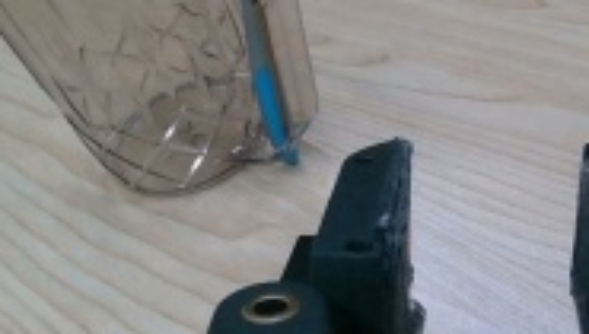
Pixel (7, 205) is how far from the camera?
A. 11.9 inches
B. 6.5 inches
A
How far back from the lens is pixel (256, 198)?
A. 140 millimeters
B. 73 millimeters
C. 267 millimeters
C
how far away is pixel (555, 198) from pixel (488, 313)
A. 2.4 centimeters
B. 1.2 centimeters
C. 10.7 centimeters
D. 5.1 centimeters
D
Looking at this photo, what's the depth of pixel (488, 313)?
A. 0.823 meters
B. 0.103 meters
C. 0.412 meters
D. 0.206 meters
D
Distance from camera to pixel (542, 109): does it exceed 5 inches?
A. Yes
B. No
A
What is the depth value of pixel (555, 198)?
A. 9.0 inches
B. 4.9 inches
A
